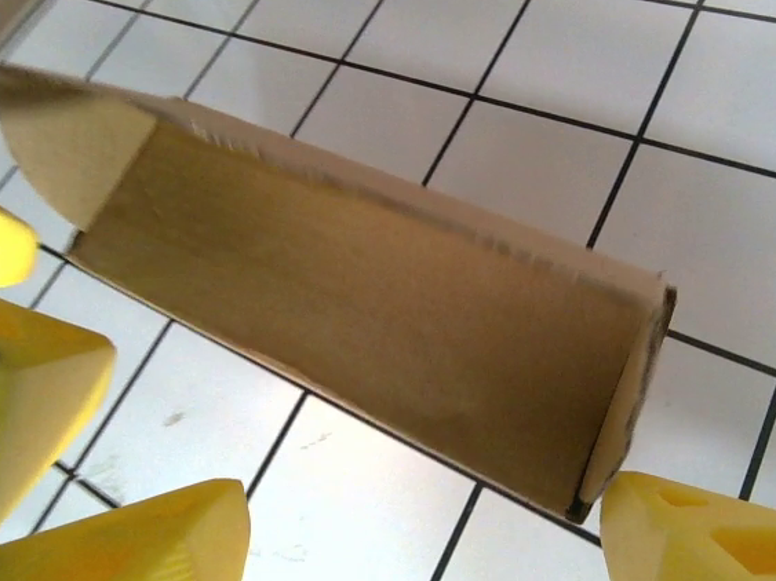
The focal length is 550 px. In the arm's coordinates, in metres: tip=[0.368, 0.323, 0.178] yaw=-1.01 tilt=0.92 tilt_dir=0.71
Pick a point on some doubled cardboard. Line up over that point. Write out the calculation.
Doubled cardboard: pixel (496, 343)
Going straight down, the gripper lands at: (495, 539)
Offset right in the picture ~ 0.014 m
Offset up in the picture ~ 0.032 m
Picture right, in the arm's axes = (cos(yaw), sin(yaw)) = (cos(-1.01), sin(-1.01)) = (0.532, -0.847)
Picture up, in the arm's axes = (-sin(yaw), cos(yaw)) = (0.847, 0.532)
Move = offset right * picture right + offset up * picture up = 0.014 * (0.532, -0.847) + 0.032 * (0.847, 0.532) = (0.035, 0.005) m
New position = tip + move = (0.368, 0.323) + (0.035, 0.005) = (0.403, 0.328) m
Length of the move = sqrt(0.035**2 + 0.005**2) = 0.035 m
Lined up before moving (within 0.02 m)? 0.035 >= 0.02, so no
